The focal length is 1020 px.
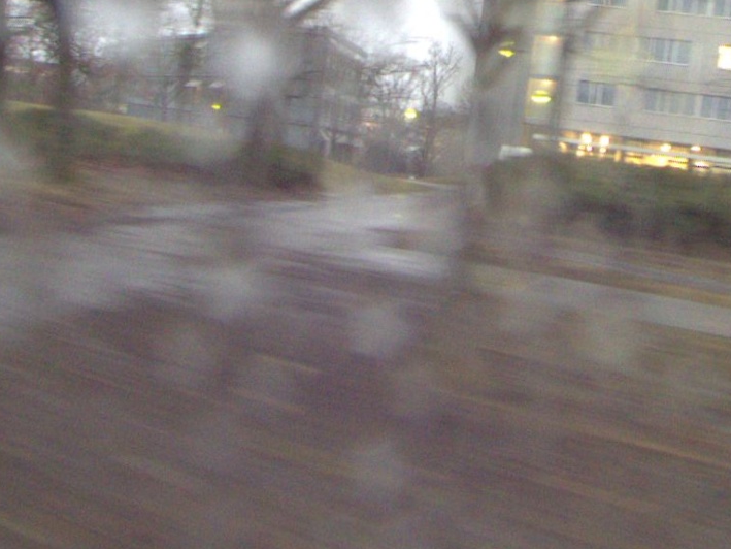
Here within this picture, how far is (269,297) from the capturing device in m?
8.63

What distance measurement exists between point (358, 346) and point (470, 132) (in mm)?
1850

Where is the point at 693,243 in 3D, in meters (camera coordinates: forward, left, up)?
(21.35, -6.91, 0.66)

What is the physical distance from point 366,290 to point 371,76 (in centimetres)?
375

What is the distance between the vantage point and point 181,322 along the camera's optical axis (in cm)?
662

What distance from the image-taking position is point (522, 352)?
7.53 m

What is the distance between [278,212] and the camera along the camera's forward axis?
20.8ft

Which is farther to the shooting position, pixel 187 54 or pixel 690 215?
pixel 690 215

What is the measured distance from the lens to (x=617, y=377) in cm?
710

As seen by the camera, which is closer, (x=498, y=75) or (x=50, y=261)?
(x=498, y=75)

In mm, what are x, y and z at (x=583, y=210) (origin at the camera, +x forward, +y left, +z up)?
(21612, -4652, 1334)

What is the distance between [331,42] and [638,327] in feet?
14.8

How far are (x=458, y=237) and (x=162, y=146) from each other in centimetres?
190

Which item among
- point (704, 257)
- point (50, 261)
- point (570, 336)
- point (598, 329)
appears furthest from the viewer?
point (704, 257)

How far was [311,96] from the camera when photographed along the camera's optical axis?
20.8 feet

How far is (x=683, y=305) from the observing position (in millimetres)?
11223

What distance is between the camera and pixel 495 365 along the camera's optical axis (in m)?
7.04

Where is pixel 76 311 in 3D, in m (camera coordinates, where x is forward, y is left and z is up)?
(7.51, 2.10, -0.25)

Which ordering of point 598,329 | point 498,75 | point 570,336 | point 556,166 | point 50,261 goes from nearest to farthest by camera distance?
point 498,75 → point 570,336 → point 598,329 → point 50,261 → point 556,166

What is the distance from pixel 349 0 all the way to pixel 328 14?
0.15 meters

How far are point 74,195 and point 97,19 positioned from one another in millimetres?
10273

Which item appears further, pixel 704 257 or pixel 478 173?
pixel 704 257

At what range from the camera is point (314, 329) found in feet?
23.3
